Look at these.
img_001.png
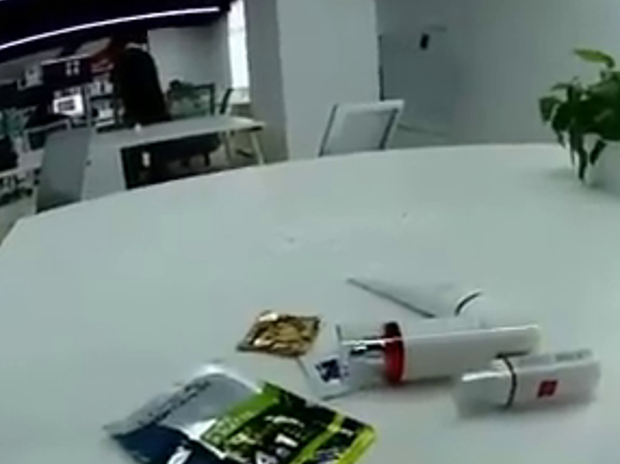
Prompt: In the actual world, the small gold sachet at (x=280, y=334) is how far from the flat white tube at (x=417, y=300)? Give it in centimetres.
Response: ~14.7 centimetres.

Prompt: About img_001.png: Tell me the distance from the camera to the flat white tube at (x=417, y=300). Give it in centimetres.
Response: ~45.6 centimetres.

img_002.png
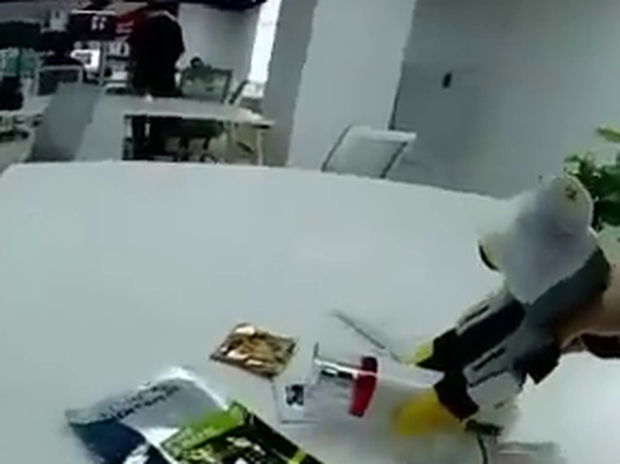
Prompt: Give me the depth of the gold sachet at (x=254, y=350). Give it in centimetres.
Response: ~40.2 centimetres.

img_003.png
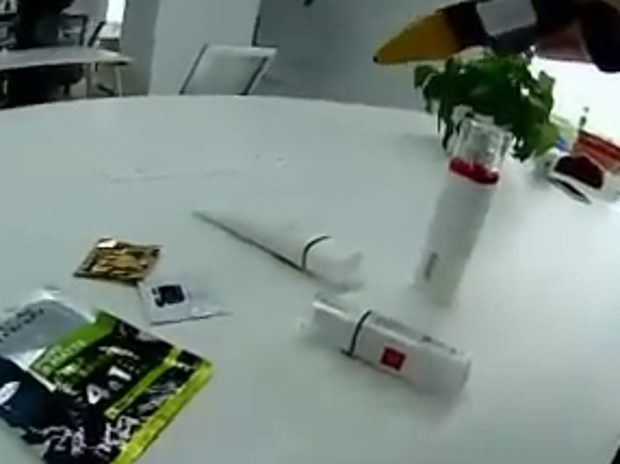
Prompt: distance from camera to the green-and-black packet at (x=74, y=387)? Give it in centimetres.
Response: ~23.4 centimetres.

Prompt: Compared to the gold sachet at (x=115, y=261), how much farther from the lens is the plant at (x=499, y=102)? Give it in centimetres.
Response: ~60.8 centimetres.

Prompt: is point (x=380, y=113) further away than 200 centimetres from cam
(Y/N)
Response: N.

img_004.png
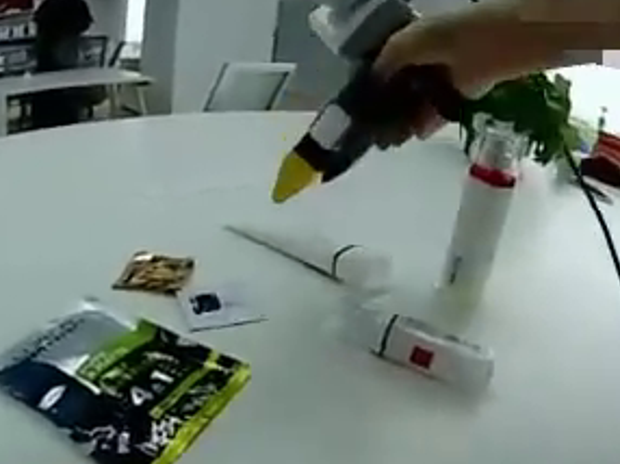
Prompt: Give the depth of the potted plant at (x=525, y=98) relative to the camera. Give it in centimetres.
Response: ~97.4 centimetres.

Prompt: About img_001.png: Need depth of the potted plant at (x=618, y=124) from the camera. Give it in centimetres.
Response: ~84.3 centimetres.

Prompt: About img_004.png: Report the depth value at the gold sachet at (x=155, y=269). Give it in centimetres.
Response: ~40.2 centimetres.

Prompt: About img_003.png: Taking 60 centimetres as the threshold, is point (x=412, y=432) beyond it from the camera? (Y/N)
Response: N.

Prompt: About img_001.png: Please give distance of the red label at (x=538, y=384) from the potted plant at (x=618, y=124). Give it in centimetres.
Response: ~84.7 centimetres.

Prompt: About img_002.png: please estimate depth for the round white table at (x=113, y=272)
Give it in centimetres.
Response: ~50.0 centimetres.

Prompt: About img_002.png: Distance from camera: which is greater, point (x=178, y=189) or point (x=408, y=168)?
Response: Point (x=408, y=168).

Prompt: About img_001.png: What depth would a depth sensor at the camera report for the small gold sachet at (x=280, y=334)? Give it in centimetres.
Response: ~41.1 centimetres.

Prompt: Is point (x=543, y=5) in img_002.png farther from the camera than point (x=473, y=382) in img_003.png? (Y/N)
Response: Y.

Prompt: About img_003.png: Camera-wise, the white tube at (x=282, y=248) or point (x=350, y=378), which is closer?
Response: Point (x=350, y=378).

